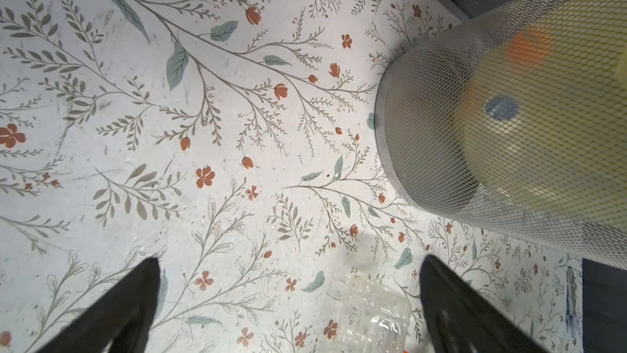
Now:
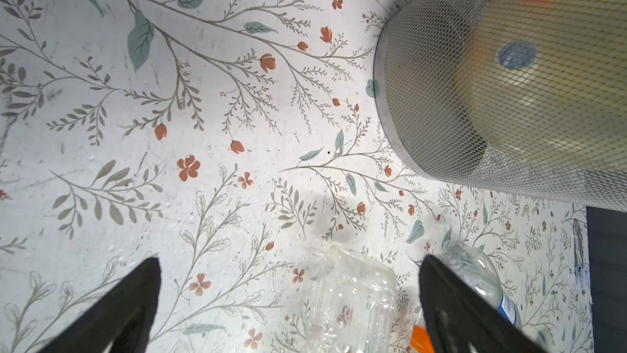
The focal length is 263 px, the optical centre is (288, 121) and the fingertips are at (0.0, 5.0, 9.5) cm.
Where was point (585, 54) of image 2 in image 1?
[565, 114]
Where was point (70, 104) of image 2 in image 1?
[116, 114]
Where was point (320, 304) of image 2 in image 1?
[308, 314]
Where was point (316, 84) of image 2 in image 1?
[321, 113]
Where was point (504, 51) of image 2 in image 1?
[490, 103]
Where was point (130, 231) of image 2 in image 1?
[152, 226]
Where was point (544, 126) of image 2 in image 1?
[524, 175]
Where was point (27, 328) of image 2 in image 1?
[62, 297]
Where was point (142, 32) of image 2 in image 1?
[179, 59]
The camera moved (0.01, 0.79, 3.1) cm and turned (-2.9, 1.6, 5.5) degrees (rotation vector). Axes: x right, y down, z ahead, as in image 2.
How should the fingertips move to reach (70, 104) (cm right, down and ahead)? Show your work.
In image 1: (116, 114)
Lens distortion: small
Corrected for the turn = (116, 114) rotated by (2.9, -1.6, -5.5) degrees = (105, 118)
Shift in x = 105 - 70 = 35 px
Pixels from centre = 105 - 288 = -183 px
Depth = (focal length * move right - pixels from centre * move ahead) / shift = (263 * 0.01 - (-183) * 3.1) / 35 = (2.63 - (-567.3)) / 35 = 569.93 / 35 = 16.3 cm
Right of the camera = (x - centre x) * depth / focal length = (70 - 288) * 16.3 / 263 = -13.5 cm
Down from the camera = (y - centre y) * depth / focal length = (104 - 121) * 16.3 / 263 = -1.1 cm
From the fingertips = (right, down, depth) - fingertips = (-13.5, -1.1, 16.3) - (0.0, 5.0, 9.5) = (-13.5, -6.1, 6.8) cm
Would the fingertips close on that exact spot? no
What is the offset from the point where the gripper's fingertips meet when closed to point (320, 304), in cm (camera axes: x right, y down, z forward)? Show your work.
In image 1: (308, 314)
Lens distortion: small
Corrected for the turn = (308, 314) rotated by (2.9, -1.6, -5.5) degrees = (317, 291)
Shift in y = 291 - 304 = -13 px
Pixels from centre = 291 - 121 = 170 px
Depth = (focal length * move down - pixels from centre * move ahead) / shift = (263 * 0.79 - 170 * 3.1) / (-13) = (207.77 - 527) / (-13) = -319.23 / (-13) = 24.6 cm
Right of the camera: about 3.0 cm
Down from the camera: about 16.1 cm
From the fingertips = (right, down, depth) - fingertips = (3.0, 16.1, 24.6) - (0.0, 5.0, 9.5) = (3.0, 11.1, 15.1) cm
Would the fingertips close on that exact spot? no
